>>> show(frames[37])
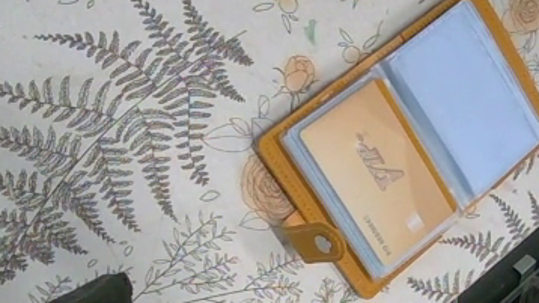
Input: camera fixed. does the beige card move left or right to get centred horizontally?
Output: left
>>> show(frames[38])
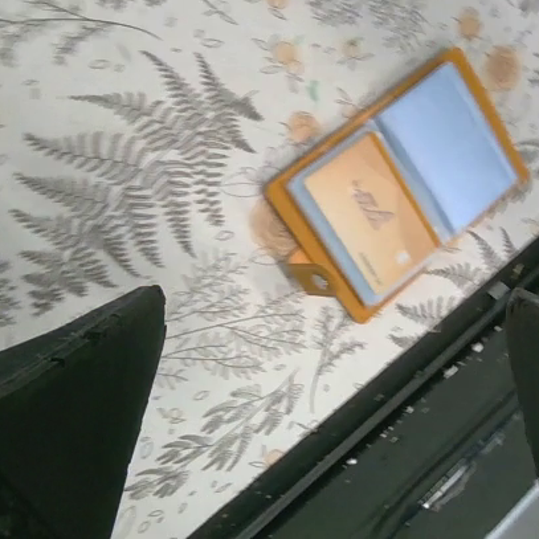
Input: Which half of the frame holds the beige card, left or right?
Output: right
